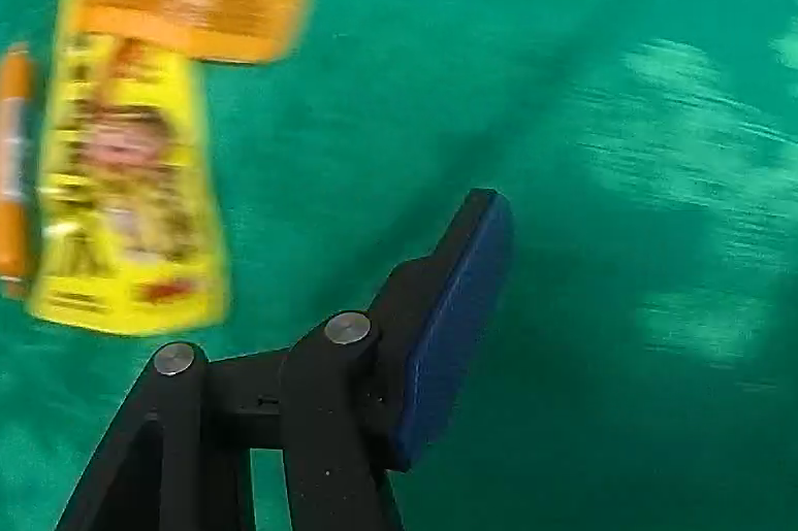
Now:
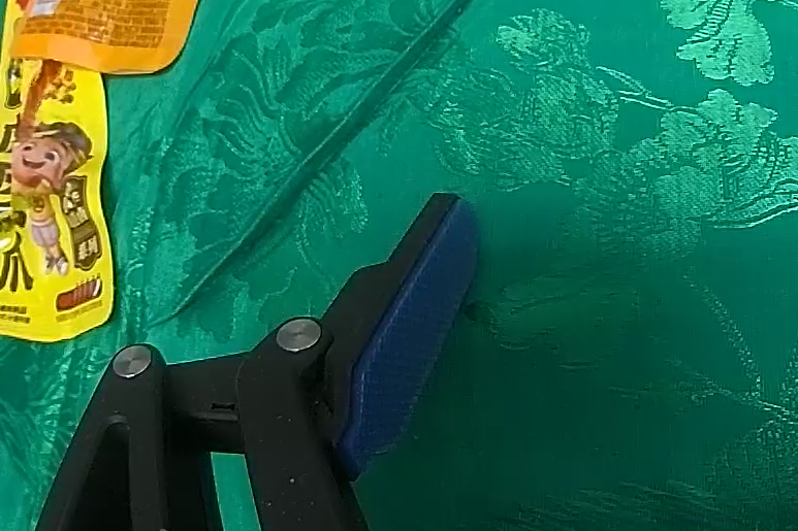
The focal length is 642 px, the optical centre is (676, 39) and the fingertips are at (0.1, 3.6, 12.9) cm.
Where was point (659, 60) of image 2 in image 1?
[775, 96]
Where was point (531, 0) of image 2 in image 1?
[654, 31]
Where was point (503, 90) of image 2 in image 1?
[635, 114]
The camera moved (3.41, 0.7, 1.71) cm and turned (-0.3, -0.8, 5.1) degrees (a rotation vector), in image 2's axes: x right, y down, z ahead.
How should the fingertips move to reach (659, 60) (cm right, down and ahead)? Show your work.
Same point in image 1: (775, 96)
Lens distortion: small
With the camera's turn undone = (775, 96) rotated by (0.3, 0.8, -5.1) degrees = (789, 83)
Shift in x = 789 - 659 = 130 px
Pixels from centre = 789 - 676 = 113 px
Depth = (focal length * move right - pixels from centre * move ahead) / shift = (642 * 3.41 - 113 * 1.71) / 130 = (2189.22 - 193.23) / 130 = 1995.99 / 130 = 15.4 cm
Right of the camera = (x - centre x) * depth / focal length = (659 - 676) * 15.4 / 642 = -0.4 cm
Down from the camera = (y - centre y) * depth / focal length = (60 - 39) * 15.4 / 642 = 0.5 cm
From the fingertips = (right, down, depth) - fingertips = (-0.4, 0.5, 15.4) - (0.1, 3.6, 12.9) = (-0.5, -3.1, 2.5) cm
Between the fingers? no
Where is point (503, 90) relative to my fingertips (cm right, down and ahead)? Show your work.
Same point in image 1: (635, 114)
Lens distortion: small
With the camera's turn undone = (635, 114) rotated by (0.3, 0.8, -5.1) degrees = (651, 113)
Shift in x = 651 - 503 = 148 px
Pixels from centre = 651 - 676 = -25 px
Depth = (focal length * move right - pixels from centre * move ahead) / shift = (642 * 3.41 - (-25) * 1.71) / 148 = (2189.22 - (-42.75)) / 148 = 2231.97 / 148 = 15.1 cm
Right of the camera = (x - centre x) * depth / focal length = (503 - 676) * 15.1 / 642 = -4.1 cm
Down from the camera = (y - centre y) * depth / focal length = (90 - 39) * 15.1 / 642 = 1.2 cm
From the fingertips = (right, down, depth) - fingertips = (-4.1, 1.2, 15.1) - (0.1, 3.6, 12.9) = (-4.2, -2.4, 2.2) cm
Between the fingers? no
